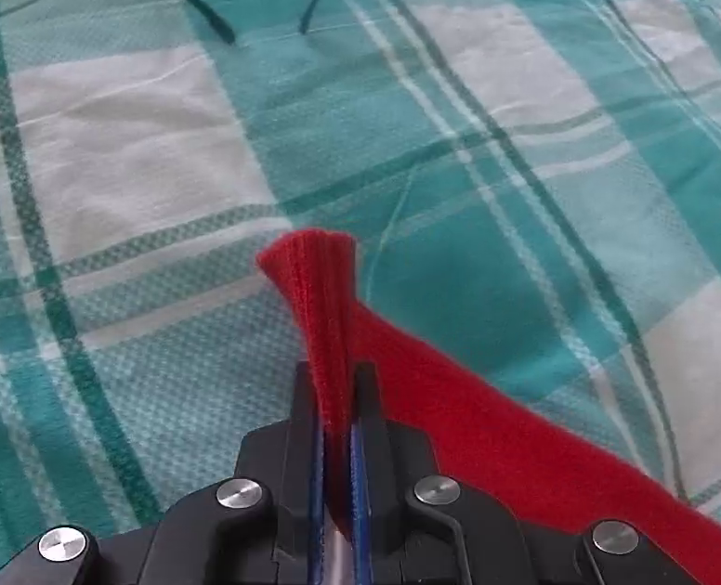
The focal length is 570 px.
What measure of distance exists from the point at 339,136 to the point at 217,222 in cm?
5.7

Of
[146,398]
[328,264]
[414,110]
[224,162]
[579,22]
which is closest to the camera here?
[328,264]

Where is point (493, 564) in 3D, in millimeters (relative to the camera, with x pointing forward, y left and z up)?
(65, -17, -34)

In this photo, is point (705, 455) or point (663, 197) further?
point (663, 197)

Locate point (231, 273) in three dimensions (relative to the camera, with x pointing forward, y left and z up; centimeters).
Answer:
(16.6, 3.8, 0.5)

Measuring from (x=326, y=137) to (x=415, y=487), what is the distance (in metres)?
0.144

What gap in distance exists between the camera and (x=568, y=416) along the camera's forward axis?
179 millimetres

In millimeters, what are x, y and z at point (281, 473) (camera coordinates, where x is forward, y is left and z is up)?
(86, 12, -28)

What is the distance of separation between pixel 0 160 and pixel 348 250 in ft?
0.379

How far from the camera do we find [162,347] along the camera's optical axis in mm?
149

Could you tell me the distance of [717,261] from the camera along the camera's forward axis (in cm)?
23.2

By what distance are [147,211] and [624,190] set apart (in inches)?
7.63

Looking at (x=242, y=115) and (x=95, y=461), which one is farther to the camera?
(x=242, y=115)

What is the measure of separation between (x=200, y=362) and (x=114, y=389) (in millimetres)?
25

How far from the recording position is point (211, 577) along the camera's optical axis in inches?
2.46

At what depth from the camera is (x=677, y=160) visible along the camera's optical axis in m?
0.254

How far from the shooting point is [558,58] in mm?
262

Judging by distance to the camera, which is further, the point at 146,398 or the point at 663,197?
the point at 663,197

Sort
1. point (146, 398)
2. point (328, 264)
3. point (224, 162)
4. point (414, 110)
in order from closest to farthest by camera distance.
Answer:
point (328, 264) → point (146, 398) → point (224, 162) → point (414, 110)

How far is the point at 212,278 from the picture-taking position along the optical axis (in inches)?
6.44

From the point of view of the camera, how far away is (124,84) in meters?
0.179

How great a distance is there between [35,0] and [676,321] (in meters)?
0.290

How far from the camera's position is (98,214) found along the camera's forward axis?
157 millimetres
